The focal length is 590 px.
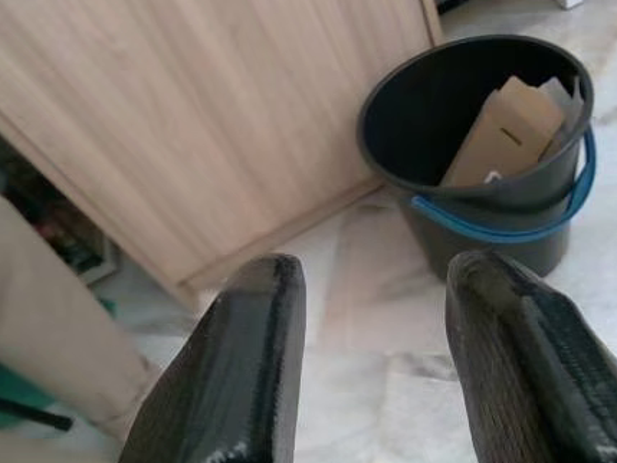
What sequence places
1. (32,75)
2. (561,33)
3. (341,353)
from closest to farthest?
(32,75) → (341,353) → (561,33)

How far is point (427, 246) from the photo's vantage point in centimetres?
80.9

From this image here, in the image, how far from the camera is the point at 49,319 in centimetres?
66.4

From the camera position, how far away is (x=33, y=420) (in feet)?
3.046

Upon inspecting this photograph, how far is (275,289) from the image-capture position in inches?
3.09

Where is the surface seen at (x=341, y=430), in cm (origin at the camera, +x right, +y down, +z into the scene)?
(4.7, 28.1, 81.8)

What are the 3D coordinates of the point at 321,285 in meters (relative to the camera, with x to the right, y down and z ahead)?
(0.023, 0.089, 0.975)

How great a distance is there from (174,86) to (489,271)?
2.409 ft

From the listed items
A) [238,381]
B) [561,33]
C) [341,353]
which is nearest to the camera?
[238,381]

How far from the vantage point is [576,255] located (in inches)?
33.15

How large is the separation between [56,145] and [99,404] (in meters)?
0.337

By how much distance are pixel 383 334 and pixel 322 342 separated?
3.82 inches

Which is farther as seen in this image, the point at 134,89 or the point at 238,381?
the point at 134,89

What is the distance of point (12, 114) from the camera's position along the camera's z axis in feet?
2.373

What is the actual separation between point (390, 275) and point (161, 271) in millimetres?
373

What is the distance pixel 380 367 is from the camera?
852 millimetres

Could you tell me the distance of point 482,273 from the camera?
0.276ft

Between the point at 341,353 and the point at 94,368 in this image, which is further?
the point at 341,353

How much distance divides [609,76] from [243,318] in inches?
44.92

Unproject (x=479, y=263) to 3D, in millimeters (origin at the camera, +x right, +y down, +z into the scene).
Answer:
(26, 5, 88)

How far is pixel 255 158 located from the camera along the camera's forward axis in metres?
0.874

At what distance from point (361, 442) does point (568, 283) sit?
372 millimetres
